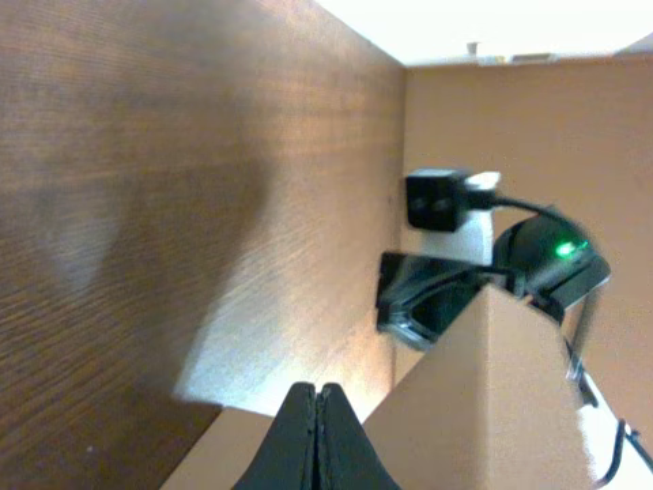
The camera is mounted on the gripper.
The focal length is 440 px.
Q: Based on this photo, what's the distance between pixel (333, 193) and pixel (415, 21)? Give it in millimeters. Leave out the unit.
A: 251
Q: Which one is deeper in the image, pixel (566, 272) or pixel (102, 369)?
A: pixel (566, 272)
Q: distance camera pixel (333, 193)
Give it in millimeters. Leave out the unit.
A: 516
